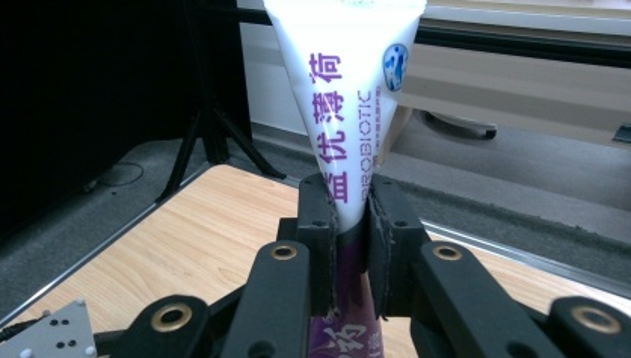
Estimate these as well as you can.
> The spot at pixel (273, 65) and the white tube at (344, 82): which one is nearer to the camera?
the white tube at (344, 82)
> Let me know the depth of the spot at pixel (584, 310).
55 mm
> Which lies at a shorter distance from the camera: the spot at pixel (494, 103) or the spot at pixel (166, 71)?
the spot at pixel (494, 103)
